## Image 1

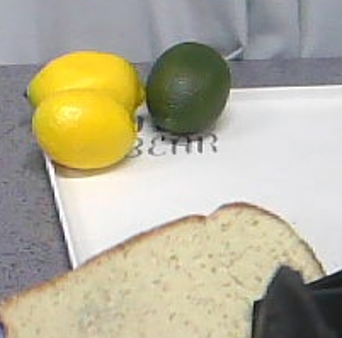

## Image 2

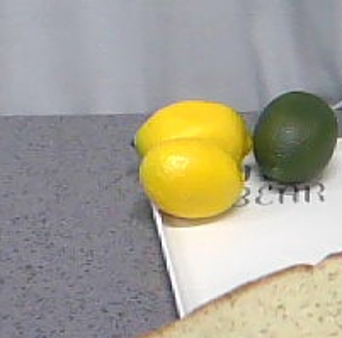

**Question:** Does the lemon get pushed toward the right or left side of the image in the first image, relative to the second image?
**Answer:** Left.

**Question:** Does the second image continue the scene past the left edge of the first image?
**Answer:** Yes.

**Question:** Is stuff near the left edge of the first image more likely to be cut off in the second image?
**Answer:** No.

